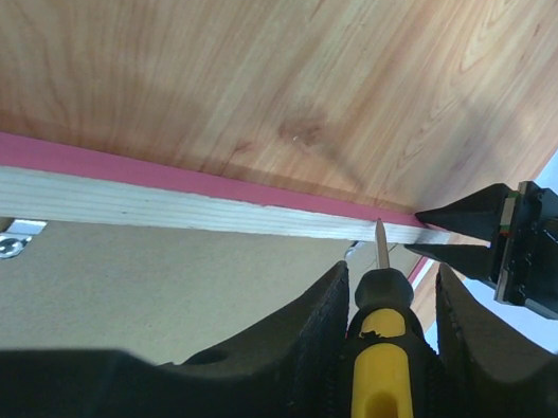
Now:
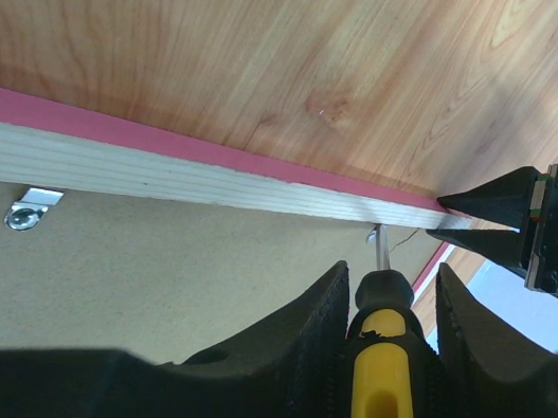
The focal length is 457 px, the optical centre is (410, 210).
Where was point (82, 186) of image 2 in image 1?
[63, 217]
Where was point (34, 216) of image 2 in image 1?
[18, 245]
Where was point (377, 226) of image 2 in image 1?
[354, 243]
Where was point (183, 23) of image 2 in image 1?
[159, 65]
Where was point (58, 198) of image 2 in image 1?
[41, 228]
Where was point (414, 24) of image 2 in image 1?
[382, 54]
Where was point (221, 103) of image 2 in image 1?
[197, 134]
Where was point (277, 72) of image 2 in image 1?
[250, 104]
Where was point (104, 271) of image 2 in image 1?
[86, 294]
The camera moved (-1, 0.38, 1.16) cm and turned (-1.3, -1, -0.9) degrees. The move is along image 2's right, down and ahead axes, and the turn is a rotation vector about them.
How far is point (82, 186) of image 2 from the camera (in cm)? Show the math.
In image 1: (63, 217)
Lens distortion: too large to triangulate
Depth ≈ 12.1 cm
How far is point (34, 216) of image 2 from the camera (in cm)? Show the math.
In image 1: (18, 245)
Lens distortion: too large to triangulate
Depth ≈ 12.3 cm
